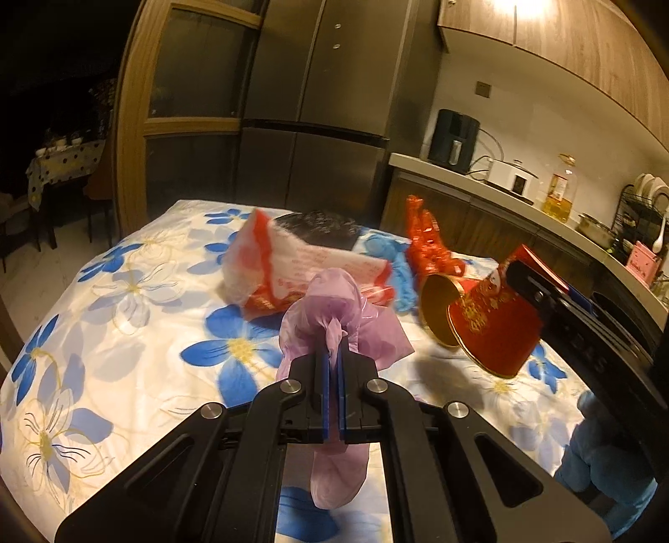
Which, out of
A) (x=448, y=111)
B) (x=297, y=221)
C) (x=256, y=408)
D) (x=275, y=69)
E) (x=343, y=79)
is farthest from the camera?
(x=448, y=111)

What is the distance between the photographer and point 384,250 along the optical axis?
0.360 meters

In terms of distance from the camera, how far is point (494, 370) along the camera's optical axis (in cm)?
15.4

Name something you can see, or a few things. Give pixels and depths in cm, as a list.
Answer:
- floral tablecloth (125, 334): 15.7 cm
- crumpled pink plastic bag (334, 317): 11.5 cm
- blue bag (401, 271): 30.6 cm

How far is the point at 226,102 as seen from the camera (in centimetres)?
99.0

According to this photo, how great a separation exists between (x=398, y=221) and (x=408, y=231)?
680mm

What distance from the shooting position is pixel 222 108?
0.990 metres

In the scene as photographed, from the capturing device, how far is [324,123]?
838mm

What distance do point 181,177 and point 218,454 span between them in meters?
1.213

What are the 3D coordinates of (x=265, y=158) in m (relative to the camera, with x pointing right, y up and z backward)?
(-0.296, 0.505, -1.021)

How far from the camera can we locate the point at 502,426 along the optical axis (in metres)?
0.165

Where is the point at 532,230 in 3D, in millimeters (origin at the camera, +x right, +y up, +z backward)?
(732, 158, -732)

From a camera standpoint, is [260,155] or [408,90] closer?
[408,90]

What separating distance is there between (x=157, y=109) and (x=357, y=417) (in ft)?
3.808

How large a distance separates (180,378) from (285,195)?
3.242ft

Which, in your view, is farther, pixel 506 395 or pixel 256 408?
pixel 506 395

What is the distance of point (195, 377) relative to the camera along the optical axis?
0.153 metres

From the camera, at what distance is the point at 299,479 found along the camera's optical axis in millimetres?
112
